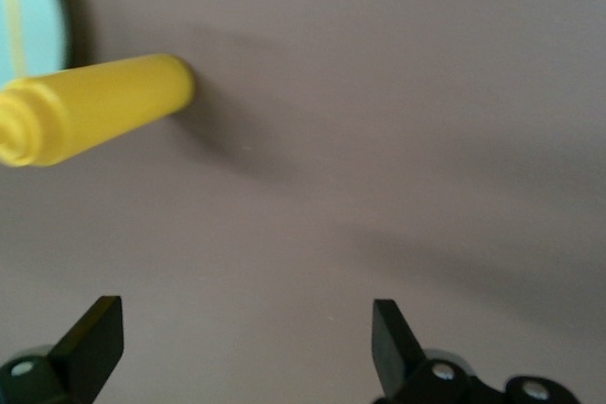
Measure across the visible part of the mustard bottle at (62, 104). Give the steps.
Real size ≈ 4.6 cm
Edges: (57, 73), (72, 157)
Size in the image = √((72 − 57)² + (157 − 73)²) = 85 px
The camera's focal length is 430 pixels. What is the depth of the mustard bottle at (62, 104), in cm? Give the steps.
Distance = focal length × real size / size in the image = 430 × 4.6 / 85 = 23.3 cm
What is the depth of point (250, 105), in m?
0.327
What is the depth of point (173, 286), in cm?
40.6
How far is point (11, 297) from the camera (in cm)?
48.3
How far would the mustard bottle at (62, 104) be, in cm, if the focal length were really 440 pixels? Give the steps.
Distance = focal length × real size / size in the image = 440 × 4.6 / 85 = 23.8 cm
